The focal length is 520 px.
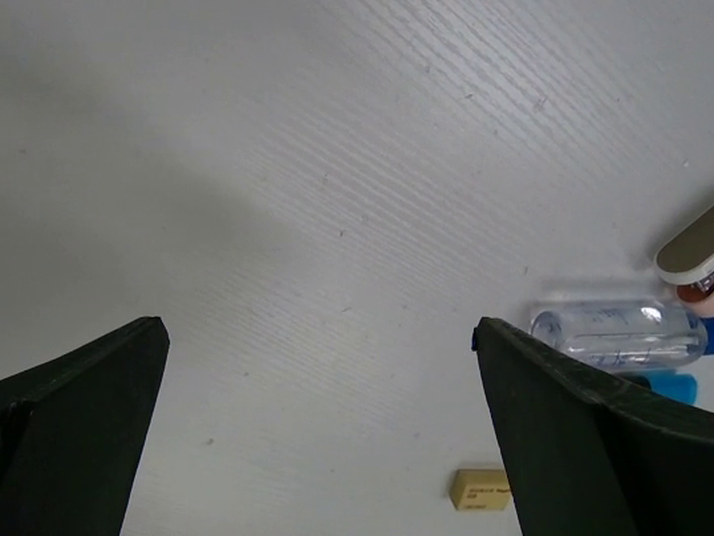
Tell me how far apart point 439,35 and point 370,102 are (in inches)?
1.50

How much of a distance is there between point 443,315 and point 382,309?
3.3cm

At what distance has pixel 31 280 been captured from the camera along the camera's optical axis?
211 millimetres

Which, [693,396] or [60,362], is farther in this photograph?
[693,396]

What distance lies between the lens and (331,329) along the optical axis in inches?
9.94

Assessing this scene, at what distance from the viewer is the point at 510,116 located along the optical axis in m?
0.229

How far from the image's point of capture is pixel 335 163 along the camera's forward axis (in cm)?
22.1

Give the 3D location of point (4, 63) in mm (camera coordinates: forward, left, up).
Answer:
(180, 125, 73)

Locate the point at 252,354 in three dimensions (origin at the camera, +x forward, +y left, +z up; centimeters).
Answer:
(24.8, 5.0, -4.2)

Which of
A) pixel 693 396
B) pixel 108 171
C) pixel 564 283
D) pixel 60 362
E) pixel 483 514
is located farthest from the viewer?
pixel 483 514

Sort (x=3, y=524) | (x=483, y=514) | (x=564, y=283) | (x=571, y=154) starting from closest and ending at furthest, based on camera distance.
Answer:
1. (x=3, y=524)
2. (x=571, y=154)
3. (x=564, y=283)
4. (x=483, y=514)

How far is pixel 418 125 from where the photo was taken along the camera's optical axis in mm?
222

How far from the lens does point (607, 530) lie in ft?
0.262

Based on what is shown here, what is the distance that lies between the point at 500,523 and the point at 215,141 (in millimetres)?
296

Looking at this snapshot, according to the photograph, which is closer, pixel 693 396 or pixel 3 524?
pixel 3 524

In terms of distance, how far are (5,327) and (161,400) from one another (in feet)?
0.245

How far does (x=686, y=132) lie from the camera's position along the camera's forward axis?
9.93 inches

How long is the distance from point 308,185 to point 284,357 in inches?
3.40

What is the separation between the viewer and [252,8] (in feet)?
0.625

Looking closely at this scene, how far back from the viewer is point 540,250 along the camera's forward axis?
0.261 meters

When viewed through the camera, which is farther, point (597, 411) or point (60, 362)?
point (60, 362)

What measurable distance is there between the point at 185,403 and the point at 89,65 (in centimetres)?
15.6

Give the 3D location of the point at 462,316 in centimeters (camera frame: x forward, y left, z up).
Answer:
(26.6, -5.4, -2.5)
